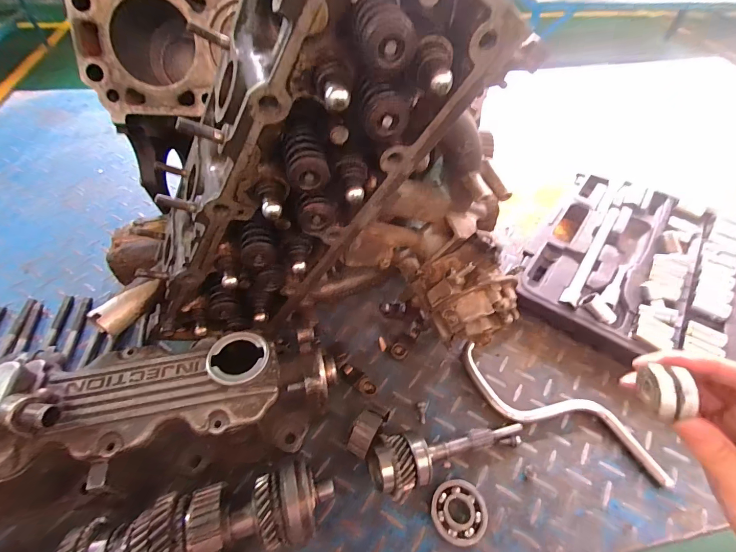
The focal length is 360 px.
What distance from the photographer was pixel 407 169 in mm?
285

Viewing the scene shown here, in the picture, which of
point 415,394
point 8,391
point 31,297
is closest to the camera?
point 8,391

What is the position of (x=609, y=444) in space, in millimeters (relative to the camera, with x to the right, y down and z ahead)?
(266, 186, 399)

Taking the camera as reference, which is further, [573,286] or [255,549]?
[573,286]

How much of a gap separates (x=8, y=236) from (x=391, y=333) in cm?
61.3

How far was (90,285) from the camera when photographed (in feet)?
1.72

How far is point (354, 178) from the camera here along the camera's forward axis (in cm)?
26.8

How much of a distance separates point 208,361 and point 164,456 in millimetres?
95

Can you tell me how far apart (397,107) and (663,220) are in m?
0.63

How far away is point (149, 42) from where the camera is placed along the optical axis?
0.42 meters

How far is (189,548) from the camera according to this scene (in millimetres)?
270

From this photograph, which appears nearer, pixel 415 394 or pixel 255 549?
pixel 255 549

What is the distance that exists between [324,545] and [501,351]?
0.30 meters

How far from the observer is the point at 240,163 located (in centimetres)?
24.2

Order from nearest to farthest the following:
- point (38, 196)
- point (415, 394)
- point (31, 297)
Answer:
1. point (415, 394)
2. point (31, 297)
3. point (38, 196)

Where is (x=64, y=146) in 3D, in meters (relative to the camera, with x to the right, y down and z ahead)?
(-0.634, -0.271, 0.757)

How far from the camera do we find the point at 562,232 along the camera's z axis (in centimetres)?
62.6

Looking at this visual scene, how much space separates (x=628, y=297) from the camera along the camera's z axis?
0.49 metres

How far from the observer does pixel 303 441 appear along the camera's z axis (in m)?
0.38

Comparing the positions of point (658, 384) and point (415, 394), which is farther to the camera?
point (415, 394)

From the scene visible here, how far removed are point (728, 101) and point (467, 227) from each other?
1266 mm

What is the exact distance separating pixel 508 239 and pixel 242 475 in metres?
0.52

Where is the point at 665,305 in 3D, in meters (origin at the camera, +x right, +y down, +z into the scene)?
(0.396, 0.039, 0.481)
